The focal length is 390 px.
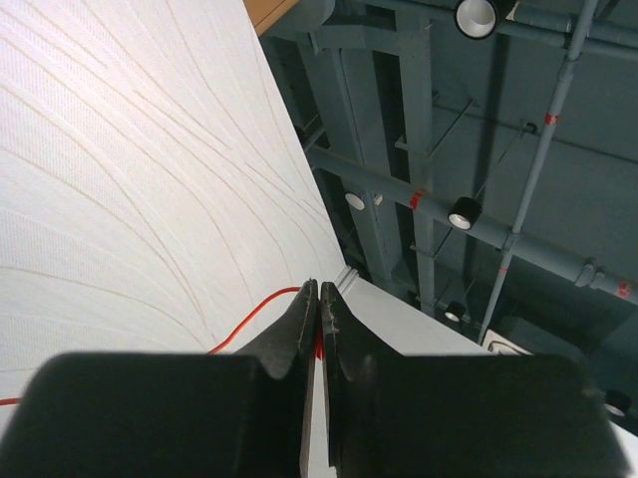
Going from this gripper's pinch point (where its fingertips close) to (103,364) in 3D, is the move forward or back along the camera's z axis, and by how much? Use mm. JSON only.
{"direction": "back", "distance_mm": 115}

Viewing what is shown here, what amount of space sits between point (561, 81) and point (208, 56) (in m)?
1.592

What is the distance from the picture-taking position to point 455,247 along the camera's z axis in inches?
171.39

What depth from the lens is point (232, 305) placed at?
68.5 centimetres

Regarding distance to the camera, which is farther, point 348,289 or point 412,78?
point 412,78

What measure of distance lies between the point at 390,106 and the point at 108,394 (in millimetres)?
3657

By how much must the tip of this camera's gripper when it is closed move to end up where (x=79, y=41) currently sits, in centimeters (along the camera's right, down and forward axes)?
(-20.1, -18.9, 18.2)

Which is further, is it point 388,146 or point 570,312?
point 570,312

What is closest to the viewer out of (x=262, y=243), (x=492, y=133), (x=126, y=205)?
(x=126, y=205)

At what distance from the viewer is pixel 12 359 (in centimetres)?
41.6

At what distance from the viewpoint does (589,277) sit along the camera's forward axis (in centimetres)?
230.3

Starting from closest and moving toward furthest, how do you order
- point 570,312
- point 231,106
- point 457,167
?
point 231,106, point 457,167, point 570,312

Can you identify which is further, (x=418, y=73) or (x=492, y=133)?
(x=492, y=133)

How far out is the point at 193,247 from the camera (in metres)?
0.549

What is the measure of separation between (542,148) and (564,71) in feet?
1.422

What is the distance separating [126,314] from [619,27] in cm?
174.1

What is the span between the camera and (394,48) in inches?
87.40

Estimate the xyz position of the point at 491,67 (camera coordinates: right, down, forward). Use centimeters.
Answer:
(112.3, -113.3, 252.8)

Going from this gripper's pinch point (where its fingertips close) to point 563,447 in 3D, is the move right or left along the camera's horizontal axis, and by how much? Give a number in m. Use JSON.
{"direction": "right", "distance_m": 0.025}

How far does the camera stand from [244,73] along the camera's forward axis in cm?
47.8

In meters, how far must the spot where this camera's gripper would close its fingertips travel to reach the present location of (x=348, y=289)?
0.870

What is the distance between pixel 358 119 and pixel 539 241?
5.380 ft

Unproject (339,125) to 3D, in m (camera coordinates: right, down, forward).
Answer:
(0.159, -0.946, 3.222)

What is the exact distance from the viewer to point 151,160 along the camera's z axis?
43.5cm

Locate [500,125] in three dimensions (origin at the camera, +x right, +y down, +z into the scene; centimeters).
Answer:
(132.4, -83.9, 283.8)

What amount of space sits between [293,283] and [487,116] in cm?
260.8

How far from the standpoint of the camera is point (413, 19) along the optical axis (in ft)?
6.577
